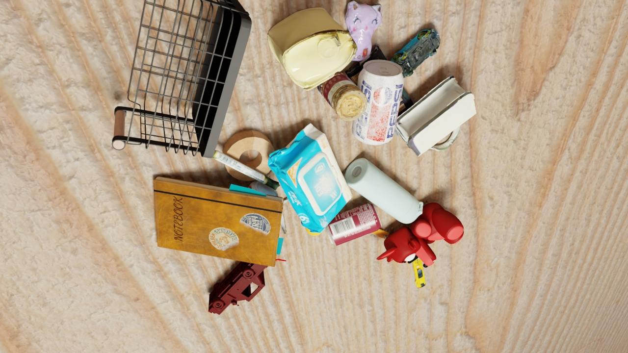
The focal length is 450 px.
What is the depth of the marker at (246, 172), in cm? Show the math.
Edge pixels: (214, 154), (278, 186)
Real size parallel to the image plane: about 13.0 cm
Apparent size = sqrt((278 - 214)^2 + (186 - 154)^2) = 72 px
Distance from the camera = focal length * real size / apparent size = 450 * 13.0 / 72 = 81.2 cm
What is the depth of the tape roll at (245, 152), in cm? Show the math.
Edge pixels: (222, 149), (274, 149)
Real size parallel to the image plane: about 9.6 cm
Apparent size = 274 - 222 = 52 px
Distance from the camera = focal length * real size / apparent size = 450 * 9.6 / 52 = 83.1 cm
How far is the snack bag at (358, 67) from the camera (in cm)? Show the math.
Edge pixels: (354, 62), (398, 115)
Real size parallel to the image plane: about 12.9 cm
Apparent size = sqrt((398 - 354)^2 + (115 - 62)^2) = 69 px
Distance from the camera = focal length * real size / apparent size = 450 * 12.9 / 69 = 84.1 cm
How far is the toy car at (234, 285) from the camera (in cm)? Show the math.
Edge pixels: (210, 312), (263, 265)
Real size parallel to the image plane: about 15.4 cm
Apparent size = sqrt((263 - 210)^2 + (312 - 265)^2) = 71 px
Distance from the camera = focal length * real size / apparent size = 450 * 15.4 / 71 = 97.6 cm
